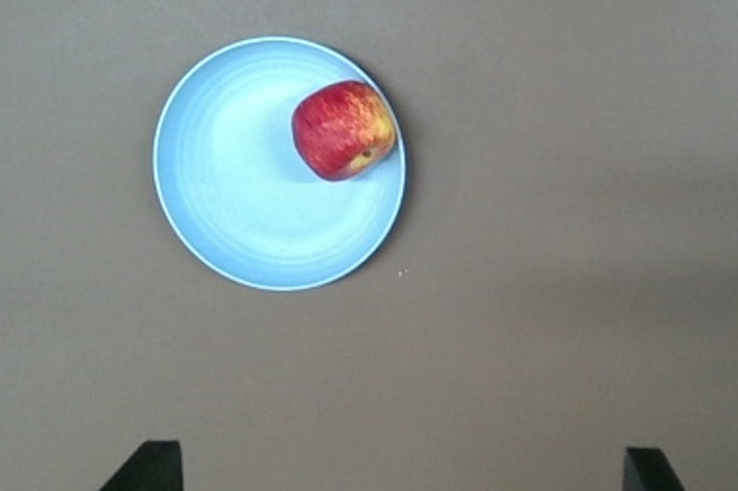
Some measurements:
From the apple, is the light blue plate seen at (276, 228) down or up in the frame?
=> down
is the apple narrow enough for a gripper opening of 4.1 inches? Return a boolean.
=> true
